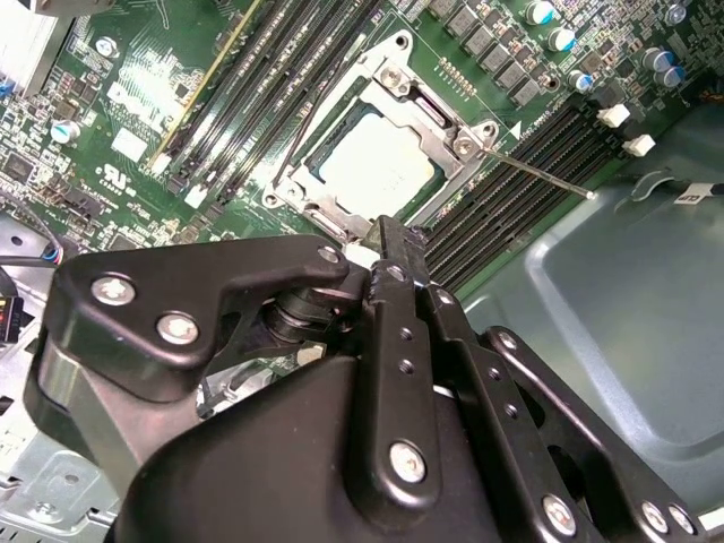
**how far away is the cpu cover near (334, 113) from the camera in this shot
Use inches.**
7.9

**By what amount is the point at (646, 54) deeper than the point at (235, 413)? Use inches.**
4.9

**How do the point at (87, 115) and the point at (396, 327) compare, which is closer to the camera?**
point at (396, 327)

**How far does the camera sit from the point at (269, 516)? Use inches.**
2.1

**What is the depth value of the point at (560, 244)? Use inches.**
9.0

**Find the depth of the point at (671, 205). Use inches.**
7.4

